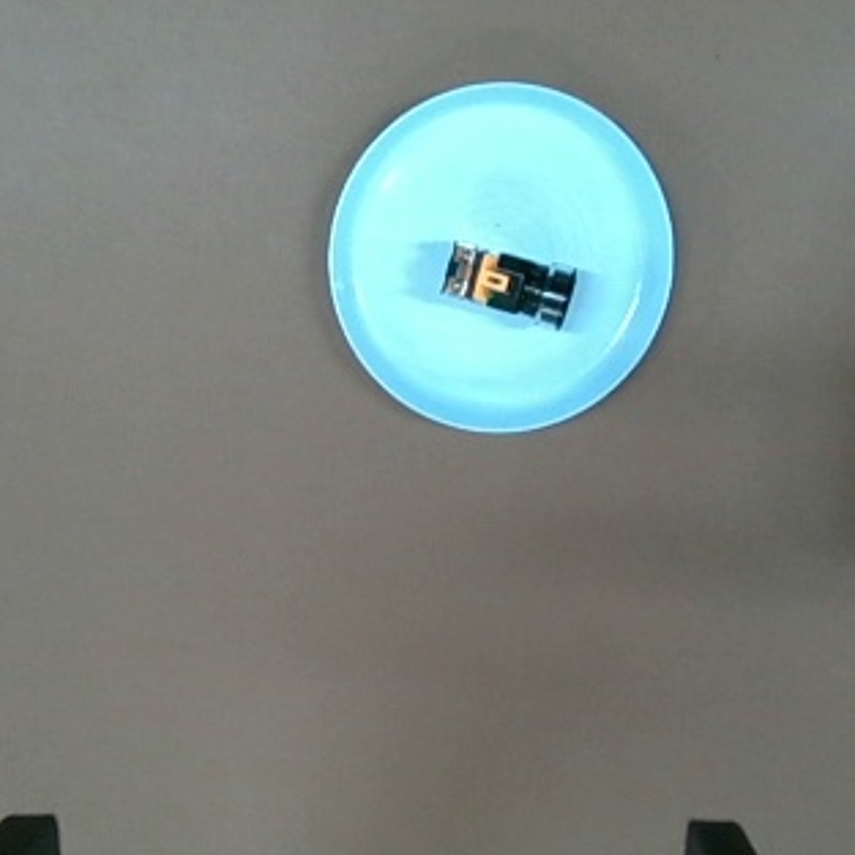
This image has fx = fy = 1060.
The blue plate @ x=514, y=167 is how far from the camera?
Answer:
56.8 centimetres, roughly.
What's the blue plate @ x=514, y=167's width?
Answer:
It measures about 18.5 centimetres.
